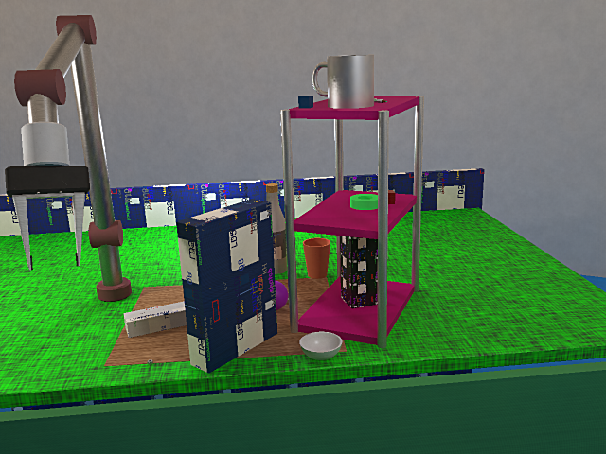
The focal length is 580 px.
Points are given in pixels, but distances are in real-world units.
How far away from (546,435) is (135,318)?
0.80 meters

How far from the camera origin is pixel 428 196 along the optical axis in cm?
202.0

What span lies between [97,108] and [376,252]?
2.234 feet

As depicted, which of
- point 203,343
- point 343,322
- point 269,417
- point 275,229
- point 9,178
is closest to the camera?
point 269,417

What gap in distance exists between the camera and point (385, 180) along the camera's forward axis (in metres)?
1.02

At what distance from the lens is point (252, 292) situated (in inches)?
43.63

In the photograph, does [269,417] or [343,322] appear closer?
[269,417]

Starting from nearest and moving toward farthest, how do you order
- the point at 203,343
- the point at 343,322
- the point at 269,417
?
the point at 269,417 < the point at 203,343 < the point at 343,322

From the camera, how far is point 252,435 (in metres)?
0.77

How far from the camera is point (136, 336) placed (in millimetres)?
1201

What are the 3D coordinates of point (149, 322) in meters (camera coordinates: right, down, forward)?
(-0.319, 0.197, 1.203)

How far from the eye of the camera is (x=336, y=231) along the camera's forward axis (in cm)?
109.6

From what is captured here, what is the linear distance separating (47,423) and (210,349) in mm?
347

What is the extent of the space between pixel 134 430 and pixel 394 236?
1.16 m

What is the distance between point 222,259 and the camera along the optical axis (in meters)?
1.03

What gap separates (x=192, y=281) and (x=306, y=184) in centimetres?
100.2

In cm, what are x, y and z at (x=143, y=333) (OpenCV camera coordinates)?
(-33.1, 22.1, 120.4)

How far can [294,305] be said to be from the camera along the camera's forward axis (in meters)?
1.17

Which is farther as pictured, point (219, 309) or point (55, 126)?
point (219, 309)

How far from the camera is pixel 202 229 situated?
0.98 m

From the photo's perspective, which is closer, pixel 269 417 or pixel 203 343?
pixel 269 417

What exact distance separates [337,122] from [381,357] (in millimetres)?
545

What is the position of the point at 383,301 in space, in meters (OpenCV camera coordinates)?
(0.152, 0.140, 1.090)
